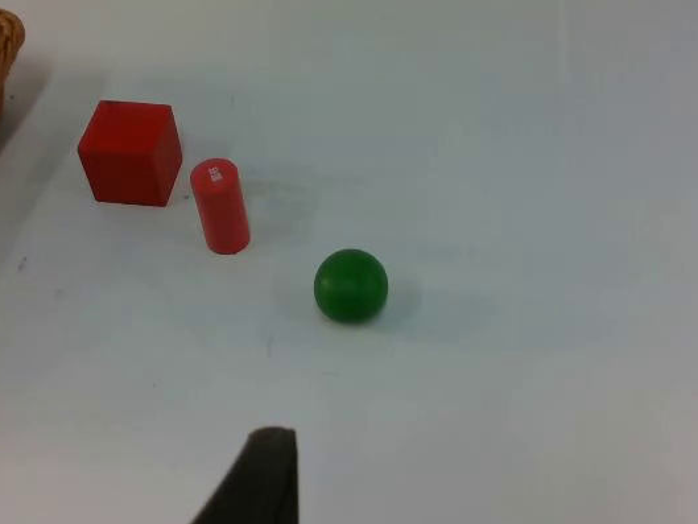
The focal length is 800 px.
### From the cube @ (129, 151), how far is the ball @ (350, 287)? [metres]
0.168

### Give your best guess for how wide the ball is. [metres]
0.042

